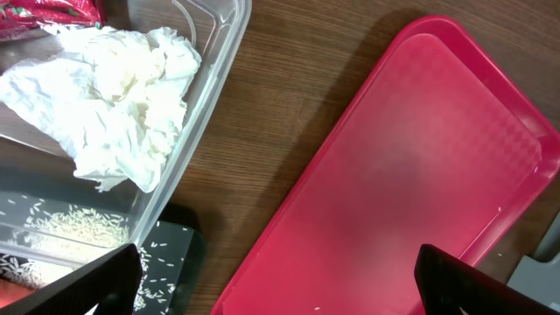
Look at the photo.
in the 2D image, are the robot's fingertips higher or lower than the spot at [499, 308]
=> Higher.
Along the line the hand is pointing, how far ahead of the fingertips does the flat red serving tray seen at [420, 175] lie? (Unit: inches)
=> 8.3 inches.
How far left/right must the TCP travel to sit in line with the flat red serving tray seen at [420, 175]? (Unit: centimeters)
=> Right: 16.0 centimeters.
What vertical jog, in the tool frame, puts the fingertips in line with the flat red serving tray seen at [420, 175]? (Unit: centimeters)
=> Down: 8.7 centimeters.
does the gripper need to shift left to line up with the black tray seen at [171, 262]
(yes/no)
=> Yes.
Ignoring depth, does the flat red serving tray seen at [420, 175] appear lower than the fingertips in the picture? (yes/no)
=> No.
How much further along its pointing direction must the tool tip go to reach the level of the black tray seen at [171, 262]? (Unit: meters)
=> 0.133 meters.
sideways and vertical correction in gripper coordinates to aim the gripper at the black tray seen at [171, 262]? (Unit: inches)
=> Left: 4.2 inches, down: 5.6 inches.
